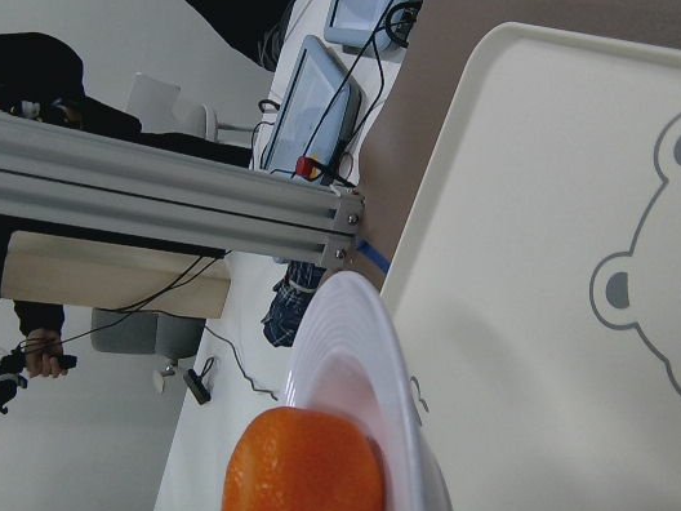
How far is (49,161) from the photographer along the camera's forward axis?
0.417 m

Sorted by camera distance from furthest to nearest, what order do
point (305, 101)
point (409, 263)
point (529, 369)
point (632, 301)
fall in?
1. point (305, 101)
2. point (409, 263)
3. point (529, 369)
4. point (632, 301)

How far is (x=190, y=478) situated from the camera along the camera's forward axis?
1255 millimetres

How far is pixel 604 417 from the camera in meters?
0.270

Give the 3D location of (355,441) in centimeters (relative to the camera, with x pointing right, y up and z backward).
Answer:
(0.5, -6.0, -19.5)

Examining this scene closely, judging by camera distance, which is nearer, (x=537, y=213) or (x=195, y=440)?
(x=537, y=213)

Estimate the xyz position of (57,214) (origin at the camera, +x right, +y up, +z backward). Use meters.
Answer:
(-0.200, 0.029, -0.427)

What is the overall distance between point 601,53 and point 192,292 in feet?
3.330

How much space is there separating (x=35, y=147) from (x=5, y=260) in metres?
0.773

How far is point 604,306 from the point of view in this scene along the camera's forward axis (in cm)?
27.8

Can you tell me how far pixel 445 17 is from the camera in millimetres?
440

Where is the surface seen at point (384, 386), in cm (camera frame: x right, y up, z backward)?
(1.4, -4.0, -18.2)

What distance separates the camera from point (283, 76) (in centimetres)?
110.8

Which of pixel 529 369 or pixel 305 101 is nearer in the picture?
pixel 529 369

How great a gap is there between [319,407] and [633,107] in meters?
0.202

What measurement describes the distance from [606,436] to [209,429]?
102.8 centimetres

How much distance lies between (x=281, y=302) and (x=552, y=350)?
1.795 feet

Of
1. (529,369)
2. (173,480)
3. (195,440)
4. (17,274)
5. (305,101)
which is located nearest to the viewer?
(529,369)

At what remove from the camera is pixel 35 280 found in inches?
43.31

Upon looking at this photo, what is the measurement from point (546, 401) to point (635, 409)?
0.051 m

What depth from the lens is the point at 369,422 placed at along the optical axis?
209 mm

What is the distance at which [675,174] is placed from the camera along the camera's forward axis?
10.03 inches

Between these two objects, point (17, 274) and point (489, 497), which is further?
point (17, 274)
